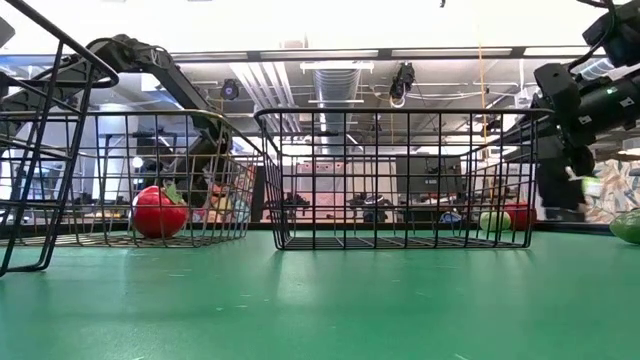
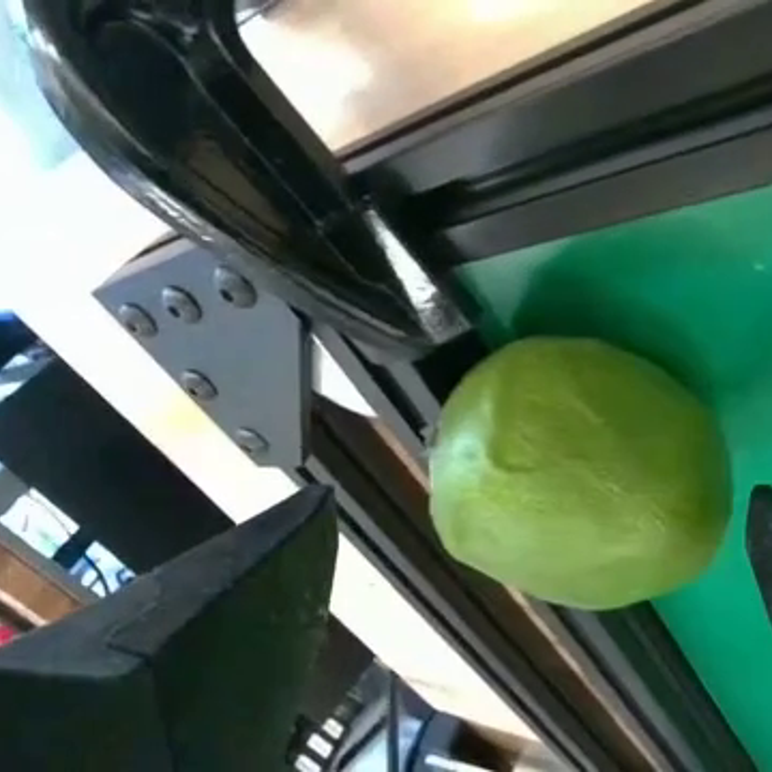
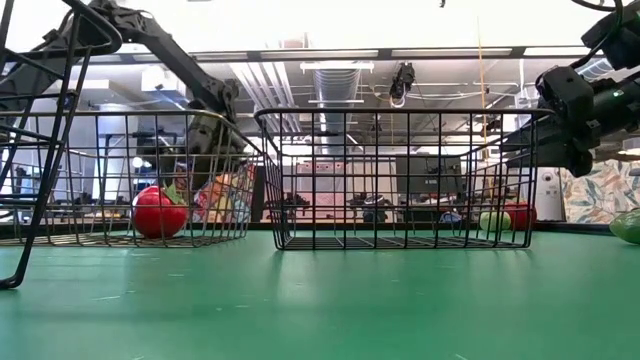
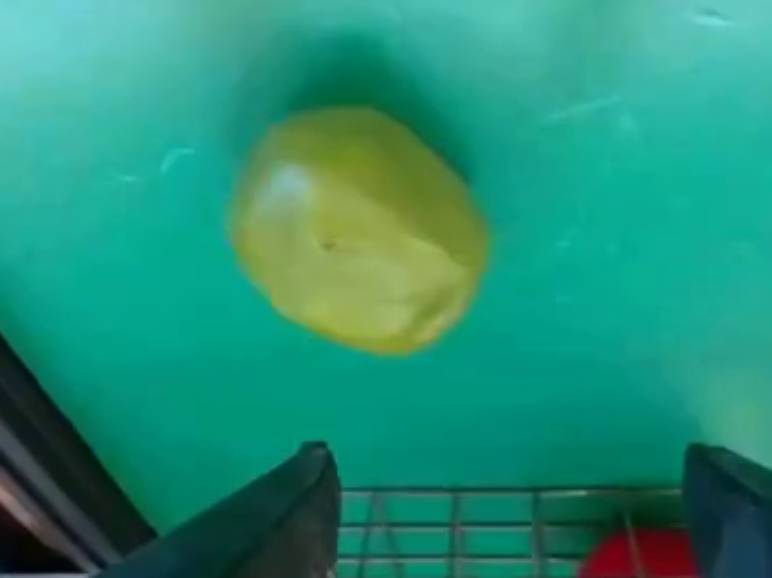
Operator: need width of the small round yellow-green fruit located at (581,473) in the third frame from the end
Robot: A gripper closing on the small round yellow-green fruit located at (581,473) in the third frame from the end needs an opening of about 4.9 centimeters.
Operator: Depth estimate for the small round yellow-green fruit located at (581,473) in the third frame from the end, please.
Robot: The small round yellow-green fruit located at (581,473) in the third frame from the end is at a depth of 10.3 centimeters.
